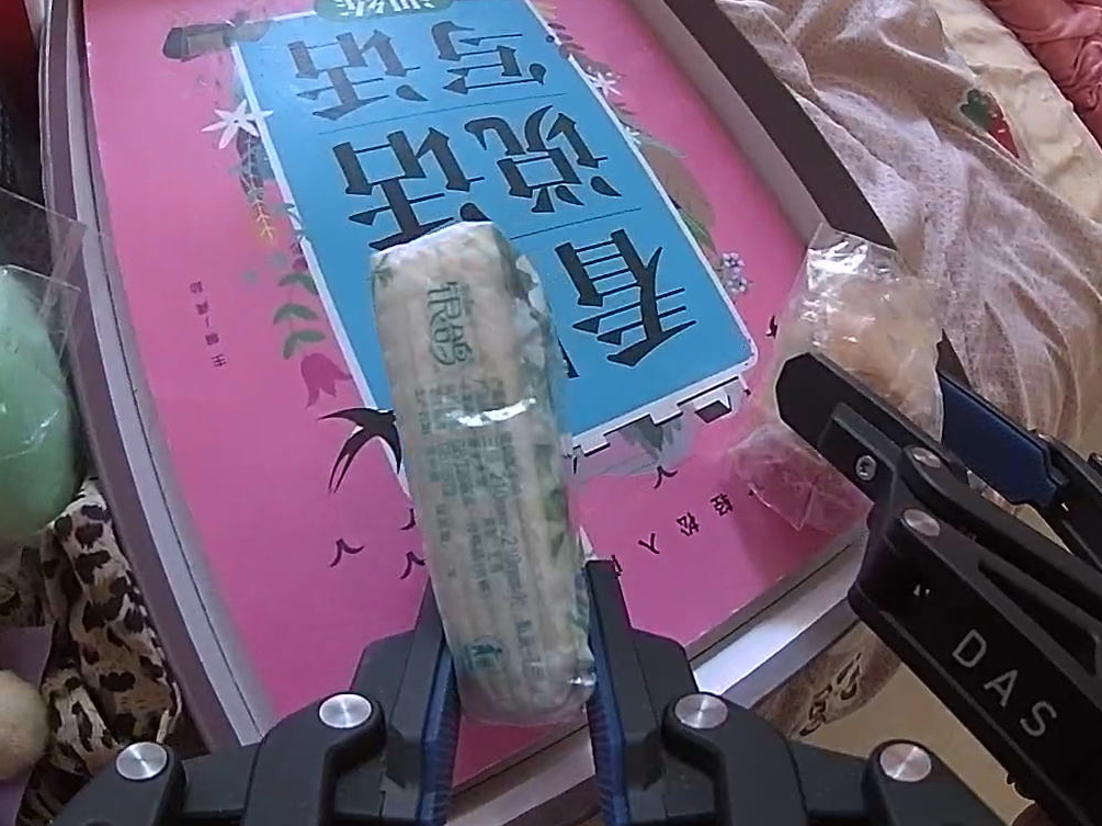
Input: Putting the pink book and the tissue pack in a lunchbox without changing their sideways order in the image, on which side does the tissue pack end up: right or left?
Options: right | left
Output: right
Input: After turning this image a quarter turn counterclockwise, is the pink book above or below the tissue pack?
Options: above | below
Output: below
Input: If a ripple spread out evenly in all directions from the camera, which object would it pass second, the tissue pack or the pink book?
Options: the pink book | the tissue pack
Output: the pink book
